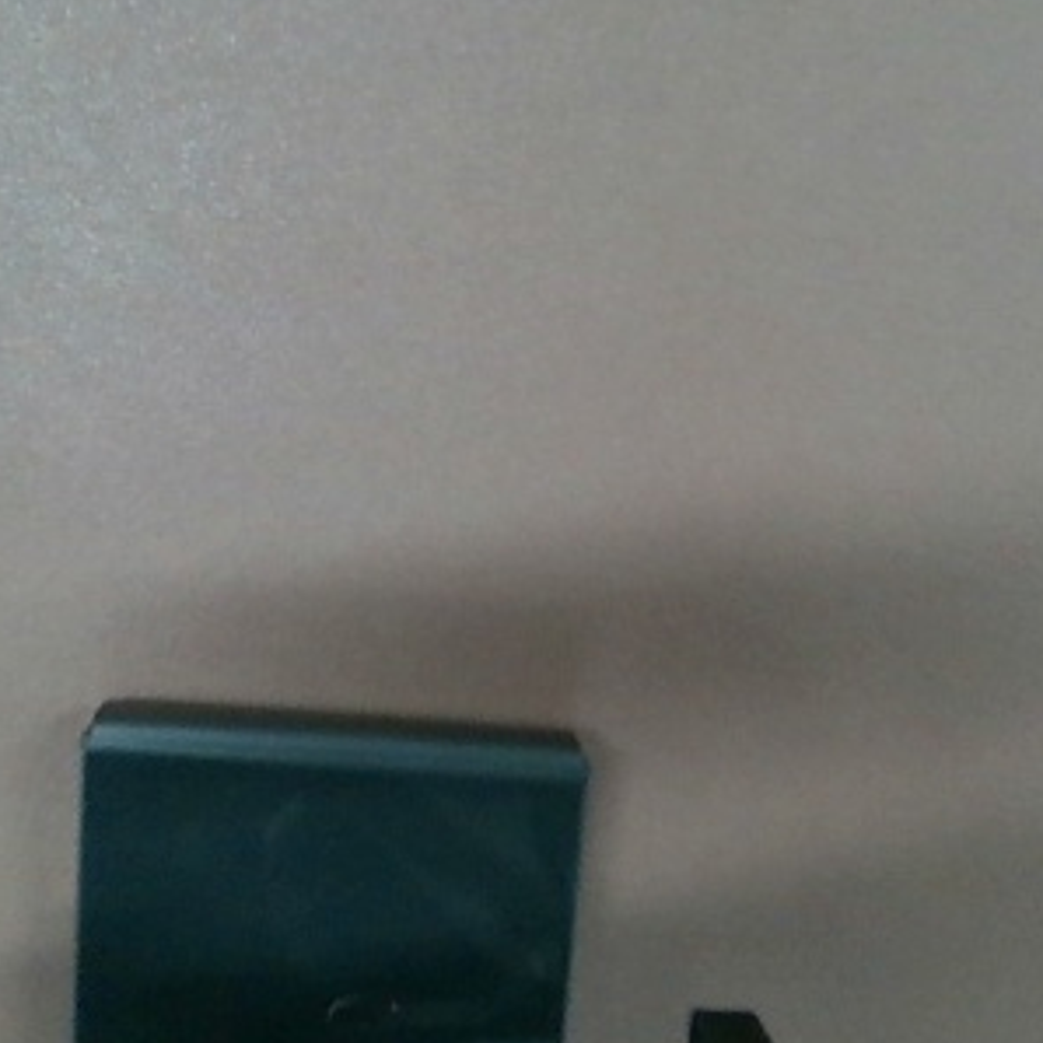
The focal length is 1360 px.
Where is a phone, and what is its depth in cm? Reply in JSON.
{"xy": [327, 988], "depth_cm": 19.4}
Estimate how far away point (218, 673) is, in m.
0.20
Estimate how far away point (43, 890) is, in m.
0.21
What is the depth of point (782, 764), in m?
0.21
